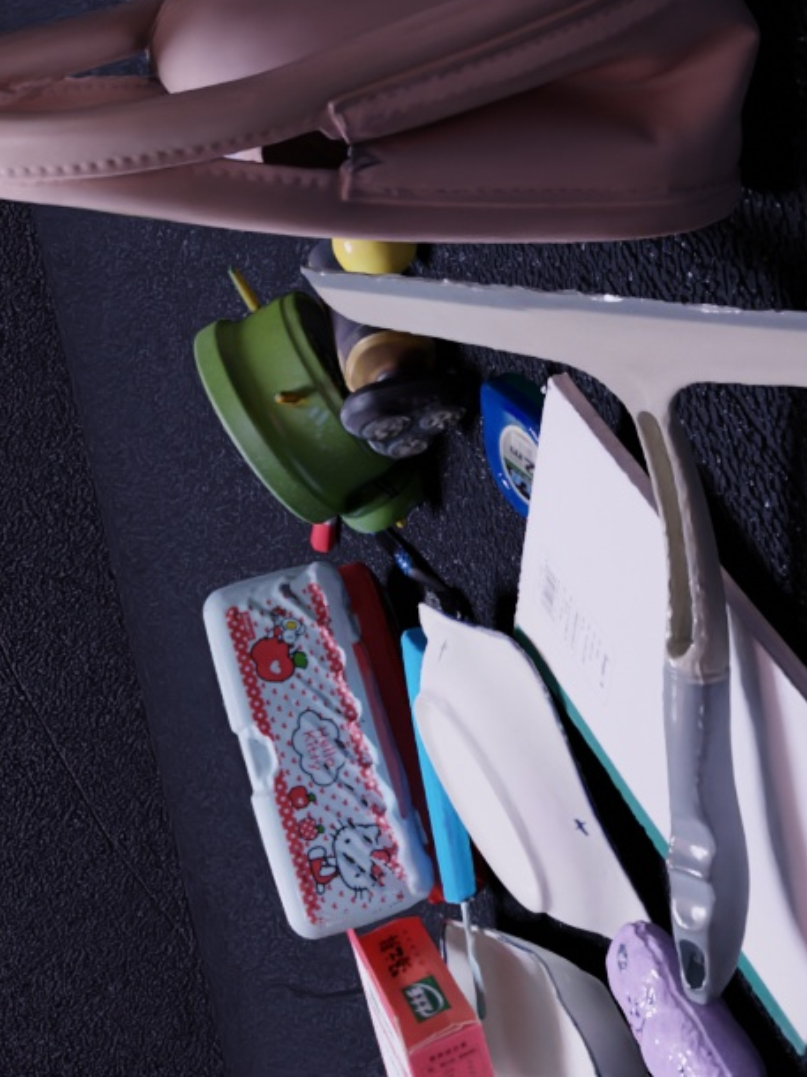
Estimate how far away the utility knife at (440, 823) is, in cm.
83.4
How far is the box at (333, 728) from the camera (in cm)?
91.2
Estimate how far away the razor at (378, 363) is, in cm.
79.9
